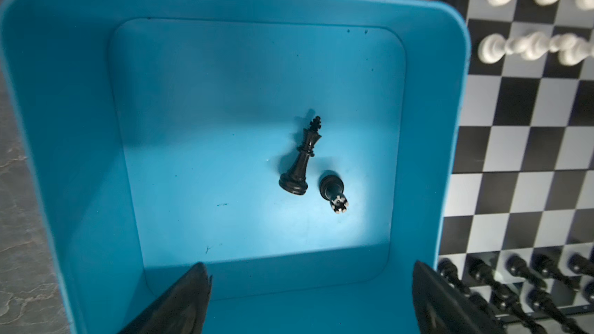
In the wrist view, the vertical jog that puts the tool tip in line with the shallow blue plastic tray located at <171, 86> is 5.2 cm up.
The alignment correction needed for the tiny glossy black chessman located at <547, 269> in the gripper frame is 19.9 cm right and 8.9 cm down.
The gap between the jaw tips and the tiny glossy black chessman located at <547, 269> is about 22.8 cm.
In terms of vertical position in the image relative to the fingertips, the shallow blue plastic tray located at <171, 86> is further up.
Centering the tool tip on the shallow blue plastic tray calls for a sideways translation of 8.3 cm left.
